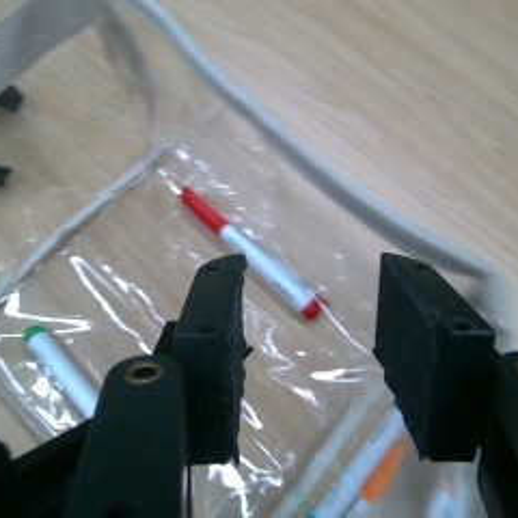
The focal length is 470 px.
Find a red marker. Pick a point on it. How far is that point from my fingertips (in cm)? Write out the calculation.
Where the fingertips would meet: at (308, 286), depth ~ 11.2 cm
Red marker: at (301, 298), depth ~ 31.7 cm
Ahead = object depth - fingertip depth = 31.7 - 11.2 = 20.5 cm
Right of the fingertips ~ 1.1 cm
Down from the fingertips ~ 2.0 cm
Total distance = sqrt(ahead**2 + right**2 + down**2) = sqrt(20.5**2 + 1.1**2 + 2.0**2) = 20.6 cm
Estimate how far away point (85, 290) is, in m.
0.331
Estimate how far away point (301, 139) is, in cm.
38.3
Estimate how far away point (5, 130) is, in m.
0.382
